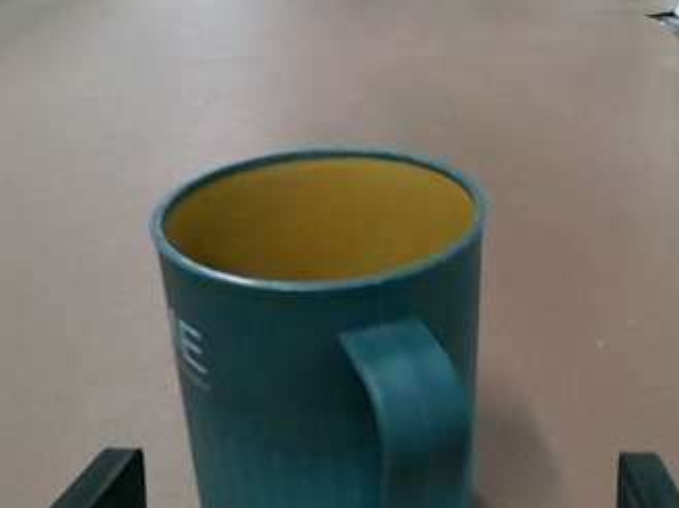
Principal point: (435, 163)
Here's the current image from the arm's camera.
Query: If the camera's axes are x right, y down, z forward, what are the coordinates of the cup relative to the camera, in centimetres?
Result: (-3.5, 2.4, 16.2)
